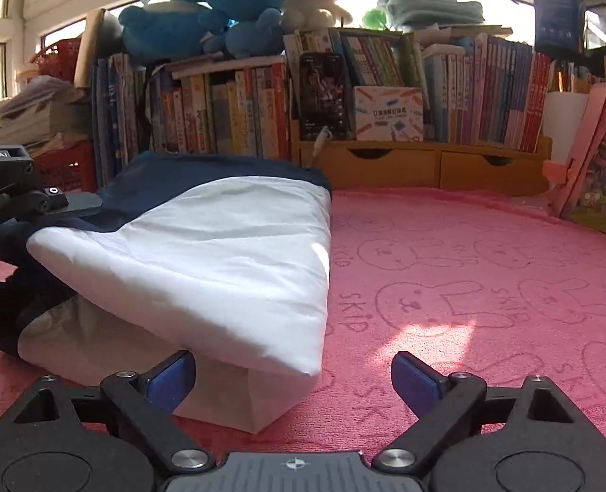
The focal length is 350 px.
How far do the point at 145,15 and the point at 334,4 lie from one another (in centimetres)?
35.5

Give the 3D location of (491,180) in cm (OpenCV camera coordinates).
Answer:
(33.7, -12.3, 56.2)

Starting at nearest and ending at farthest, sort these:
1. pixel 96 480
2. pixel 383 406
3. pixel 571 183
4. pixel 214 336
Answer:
1. pixel 96 480
2. pixel 214 336
3. pixel 383 406
4. pixel 571 183

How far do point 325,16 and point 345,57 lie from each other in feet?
0.309

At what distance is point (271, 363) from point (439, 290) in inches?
7.85

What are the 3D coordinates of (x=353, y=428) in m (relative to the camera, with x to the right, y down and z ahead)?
(0.025, 0.087, 0.153)

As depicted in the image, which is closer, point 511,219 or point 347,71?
point 511,219

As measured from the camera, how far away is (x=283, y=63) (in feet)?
1.733

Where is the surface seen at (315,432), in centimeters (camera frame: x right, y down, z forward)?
(0.6, 8.9, 15.2)

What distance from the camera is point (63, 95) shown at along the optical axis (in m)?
0.488

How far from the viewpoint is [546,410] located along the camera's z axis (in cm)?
6.7

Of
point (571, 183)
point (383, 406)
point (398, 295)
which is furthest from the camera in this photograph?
point (571, 183)

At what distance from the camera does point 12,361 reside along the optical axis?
184 millimetres

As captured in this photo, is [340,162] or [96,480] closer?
[96,480]

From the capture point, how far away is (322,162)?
1.865 feet

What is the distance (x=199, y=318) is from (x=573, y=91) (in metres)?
0.714

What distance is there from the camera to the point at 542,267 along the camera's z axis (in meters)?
0.307

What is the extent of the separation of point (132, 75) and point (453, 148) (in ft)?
1.877

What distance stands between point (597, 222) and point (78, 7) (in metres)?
1.188

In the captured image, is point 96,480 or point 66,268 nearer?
point 96,480

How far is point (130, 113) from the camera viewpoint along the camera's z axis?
537 millimetres

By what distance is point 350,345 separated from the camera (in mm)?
215

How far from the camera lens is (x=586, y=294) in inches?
9.85
